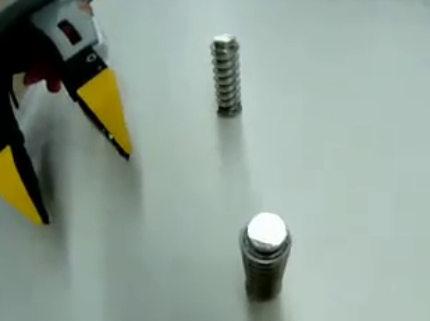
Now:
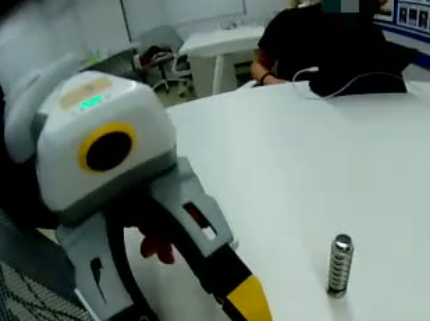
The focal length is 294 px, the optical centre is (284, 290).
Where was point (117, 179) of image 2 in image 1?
moved
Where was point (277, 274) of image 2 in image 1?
[170, 100]
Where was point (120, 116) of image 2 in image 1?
moved
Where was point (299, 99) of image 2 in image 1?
out of view
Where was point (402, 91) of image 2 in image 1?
out of view
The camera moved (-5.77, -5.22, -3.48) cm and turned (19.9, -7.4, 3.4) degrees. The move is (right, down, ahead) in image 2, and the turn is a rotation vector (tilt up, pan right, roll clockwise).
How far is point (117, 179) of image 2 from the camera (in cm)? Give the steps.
In image 1: it moved, so can't triangulate
Depth ≈ 12.4 cm
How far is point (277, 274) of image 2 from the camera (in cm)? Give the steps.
In image 1: (170, 100)
Lens distortion: too large to triangulate
Depth ≈ 24.7 cm
